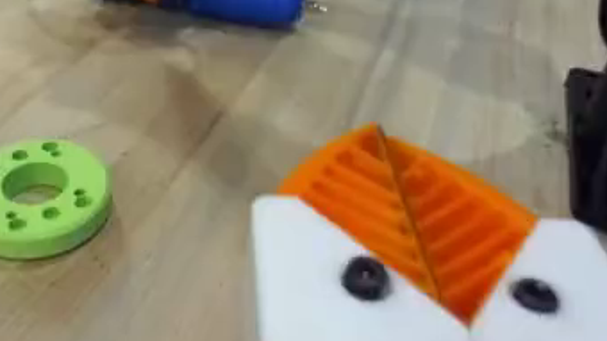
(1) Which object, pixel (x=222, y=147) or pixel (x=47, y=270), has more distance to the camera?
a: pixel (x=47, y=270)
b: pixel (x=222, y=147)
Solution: b
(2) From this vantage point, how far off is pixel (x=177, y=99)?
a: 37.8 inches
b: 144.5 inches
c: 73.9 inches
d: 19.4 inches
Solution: d
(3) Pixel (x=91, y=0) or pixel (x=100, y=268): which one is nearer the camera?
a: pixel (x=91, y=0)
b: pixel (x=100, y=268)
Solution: b
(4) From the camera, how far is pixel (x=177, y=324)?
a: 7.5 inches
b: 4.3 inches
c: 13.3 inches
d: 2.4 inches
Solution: c
